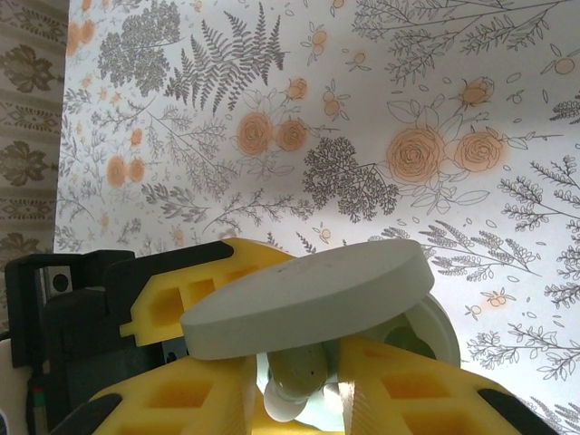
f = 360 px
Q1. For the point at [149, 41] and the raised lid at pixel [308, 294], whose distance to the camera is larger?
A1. the point at [149, 41]

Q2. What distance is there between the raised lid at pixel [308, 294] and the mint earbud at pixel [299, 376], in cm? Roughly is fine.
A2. around 3 cm

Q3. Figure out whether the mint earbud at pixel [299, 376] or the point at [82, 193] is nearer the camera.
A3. the mint earbud at pixel [299, 376]

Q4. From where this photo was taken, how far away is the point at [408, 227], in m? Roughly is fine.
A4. around 0.26 m

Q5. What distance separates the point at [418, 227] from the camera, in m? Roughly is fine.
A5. around 0.25 m

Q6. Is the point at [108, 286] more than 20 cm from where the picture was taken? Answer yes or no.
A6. no

